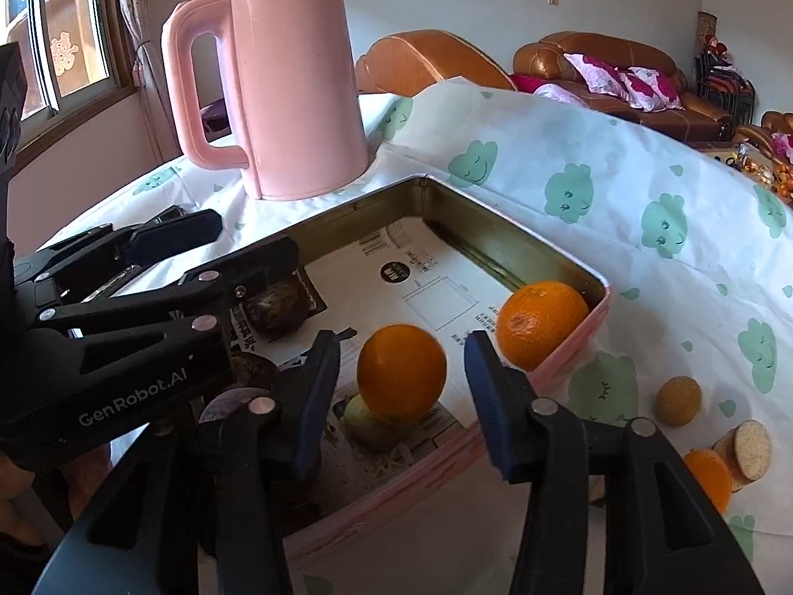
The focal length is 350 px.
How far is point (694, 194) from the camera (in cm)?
21.8
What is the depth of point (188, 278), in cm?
10.2
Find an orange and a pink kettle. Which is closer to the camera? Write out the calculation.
Orange: pixel (400, 361), depth ≈ 11.6 cm
Pink kettle: pixel (281, 30), depth ≈ 23.3 cm
Compare the depths: 11.6 < 23.3
Answer: orange
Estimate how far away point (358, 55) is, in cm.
203.2
